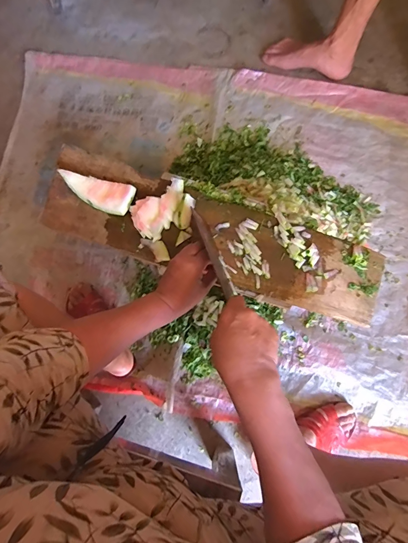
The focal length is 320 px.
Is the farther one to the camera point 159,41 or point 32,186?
point 159,41

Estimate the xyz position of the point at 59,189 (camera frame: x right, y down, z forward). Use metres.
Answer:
(-0.271, -0.155, 0.602)

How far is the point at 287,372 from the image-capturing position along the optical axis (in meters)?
0.727

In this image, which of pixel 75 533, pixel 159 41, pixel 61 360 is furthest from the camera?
pixel 159 41

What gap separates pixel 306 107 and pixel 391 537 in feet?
3.018

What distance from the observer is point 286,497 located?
0.295 meters

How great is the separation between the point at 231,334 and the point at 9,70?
3.445 feet

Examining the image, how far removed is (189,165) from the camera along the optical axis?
83.0 cm

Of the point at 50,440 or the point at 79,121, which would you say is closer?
the point at 50,440

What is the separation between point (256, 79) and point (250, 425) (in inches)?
35.42

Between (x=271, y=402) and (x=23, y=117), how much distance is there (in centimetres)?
97.7

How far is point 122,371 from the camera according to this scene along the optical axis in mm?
676

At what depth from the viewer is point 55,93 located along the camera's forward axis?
905 millimetres

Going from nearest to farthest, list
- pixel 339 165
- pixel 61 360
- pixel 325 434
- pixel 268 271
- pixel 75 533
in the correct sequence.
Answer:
pixel 75 533 → pixel 61 360 → pixel 268 271 → pixel 325 434 → pixel 339 165

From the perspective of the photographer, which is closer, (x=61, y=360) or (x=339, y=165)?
(x=61, y=360)

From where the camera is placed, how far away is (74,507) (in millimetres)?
227

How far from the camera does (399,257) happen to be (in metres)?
0.779

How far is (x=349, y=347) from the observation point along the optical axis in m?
0.727

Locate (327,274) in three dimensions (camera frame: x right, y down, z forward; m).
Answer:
(0.216, 0.005, 0.561)

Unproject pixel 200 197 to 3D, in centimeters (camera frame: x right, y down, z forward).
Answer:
(-0.6, -13.7, 59.6)

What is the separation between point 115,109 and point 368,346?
0.892 metres

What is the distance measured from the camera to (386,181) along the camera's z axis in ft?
2.685

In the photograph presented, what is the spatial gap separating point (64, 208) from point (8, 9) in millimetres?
855
